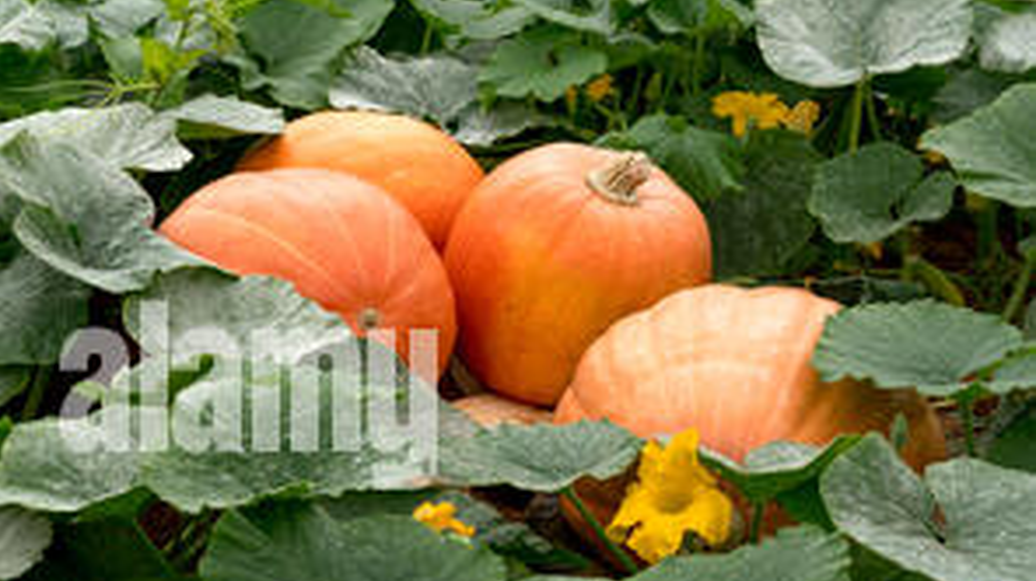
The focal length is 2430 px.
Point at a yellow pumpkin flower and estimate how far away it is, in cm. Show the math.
Pixel: (673, 502)
Endpoints: (642, 558), (694, 432)
Span in the image = √((694 − 642)² + (558 − 432)²) = 136 px
True span ≈ 11.0 cm
Depth = focal length × true span / span in the image = 2430 × 11.0 / 136 = 196.5 cm
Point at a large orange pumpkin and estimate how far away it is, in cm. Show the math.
Pixel: (733, 383)
Endpoints: (575, 376), (925, 400)
Span in the image = √((925 − 575)² + (400 − 376)²) = 351 px
True span ≈ 31.1 cm
Depth = focal length × true span / span in the image = 2430 × 31.1 / 351 = 215.3 cm
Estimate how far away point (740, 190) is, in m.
2.554
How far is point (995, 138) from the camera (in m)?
2.271
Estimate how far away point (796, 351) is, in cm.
214.0
